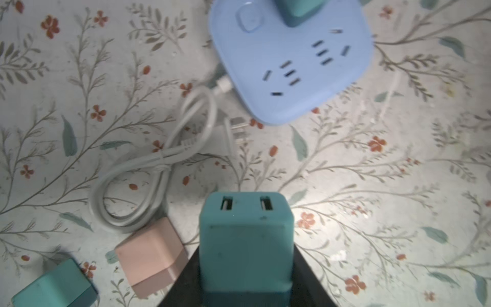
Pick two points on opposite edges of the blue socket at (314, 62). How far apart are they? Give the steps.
Actual span ≈ 10.4 cm
Endpoints: (220, 62), (370, 62)
Span in pixels = 370 - 220 = 150 px
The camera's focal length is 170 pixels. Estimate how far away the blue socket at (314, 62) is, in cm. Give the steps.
Distance from the camera = focal length · actual span / span in pixels = 170 · 10.4 / 150 = 11.8 cm
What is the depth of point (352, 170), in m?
0.153
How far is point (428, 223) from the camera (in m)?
0.155
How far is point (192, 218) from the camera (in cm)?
16.0
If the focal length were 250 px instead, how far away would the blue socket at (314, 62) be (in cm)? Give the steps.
Distance from the camera = focal length · actual span / span in pixels = 250 · 10.4 / 150 = 17.3 cm
